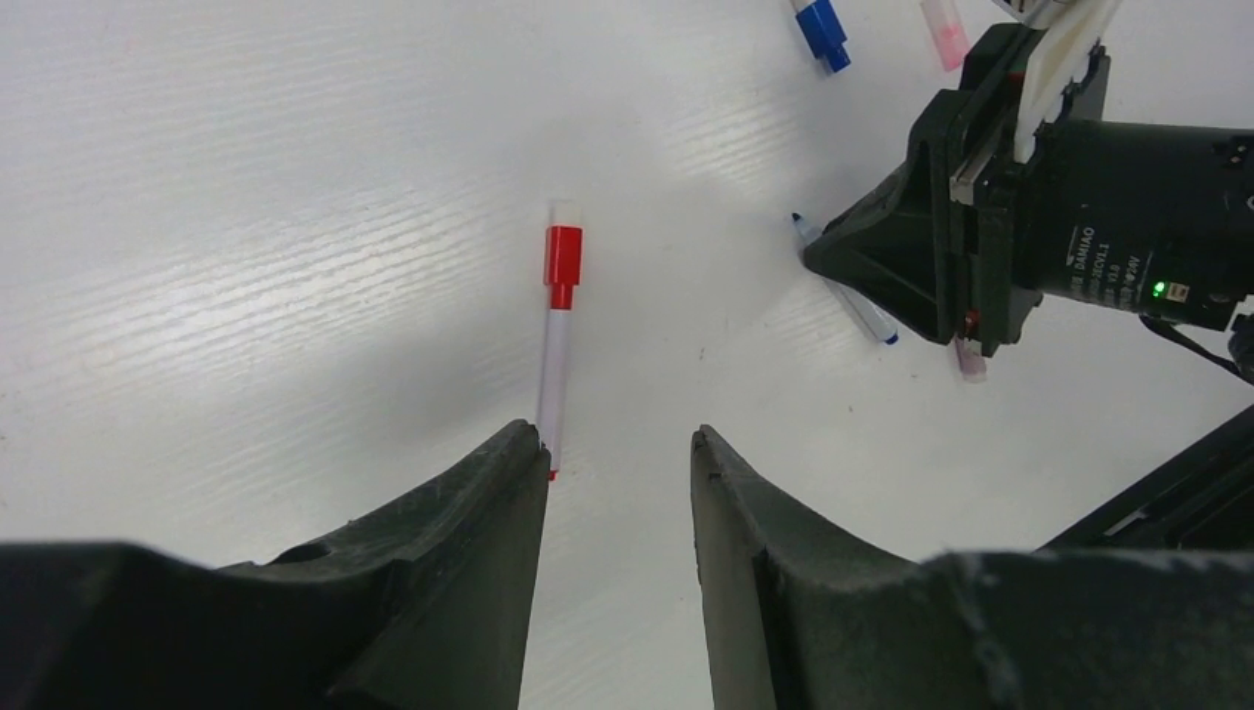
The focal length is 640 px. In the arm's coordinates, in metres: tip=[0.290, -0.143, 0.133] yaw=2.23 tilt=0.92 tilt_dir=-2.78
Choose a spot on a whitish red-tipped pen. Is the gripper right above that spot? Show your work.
Whitish red-tipped pen: at (555, 372)
Spot straight below the gripper: (520, 395)
Error right in the image: about 0.014 m
Error up in the image: about 0.010 m
Image right, in the arm's axes = (cos(yaw), sin(yaw)) = (cos(2.23), sin(2.23)) = (-0.612, 0.790)
Image up, in the arm's axes = (-sin(yaw), cos(yaw)) = (-0.790, -0.612)
Move = error right * image right + error up * image up = 0.014 * (-0.612, 0.790) + 0.010 * (-0.790, -0.612) = (-0.016, 0.005) m
New position = tip + move = (0.290, -0.143) + (-0.016, 0.005) = (0.274, -0.138) m
Distance to move = sqrt((-0.016)^2 + 0.005^2) = 0.017 m
Lined up (within 0.02 m)? 0.017 < 0.02, so yes
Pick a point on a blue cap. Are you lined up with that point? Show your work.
Blue cap: at (821, 31)
Spot straight below the gripper: (520, 395)
Error right in the image: about 0.139 m
Error up in the image: about 0.168 m
Image right, in the arm's axes = (cos(yaw), sin(yaw)) = (cos(2.23), sin(2.23)) = (-0.612, 0.790)
Image up, in the arm's axes = (-sin(yaw), cos(yaw)) = (-0.790, -0.612)
Move = error right * image right + error up * image up = 0.139 * (-0.612, 0.790) + 0.168 * (-0.790, -0.612) = (-0.218, 0.007) m
New position = tip + move = (0.290, -0.143) + (-0.218, 0.007) = (0.072, -0.136) m
Distance to move = sqrt((-0.218)^2 + 0.007^2) = 0.218 m
Lined up (within 0.02 m)? 0.218 >= 0.02, so no
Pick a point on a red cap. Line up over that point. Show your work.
Red cap: at (564, 266)
Spot straight below the gripper: (520, 395)
Error right in the image: about 0.016 m
Error up in the image: about 0.052 m
Image right, in the arm's axes = (cos(yaw), sin(yaw)) = (cos(2.23), sin(2.23)) = (-0.612, 0.790)
Image up, in the arm's axes = (-sin(yaw), cos(yaw)) = (-0.790, -0.612)
Move = error right * image right + error up * image up = 0.016 * (-0.612, 0.790) + 0.052 * (-0.790, -0.612) = (-0.051, -0.019) m
New position = tip + move = (0.290, -0.143) + (-0.051, -0.019) = (0.239, -0.162) m
Distance to move = sqrt((-0.051)^2 + (-0.019)^2) = 0.054 m
Already lined up (within 0.02 m)? 0.054 >= 0.02, so no
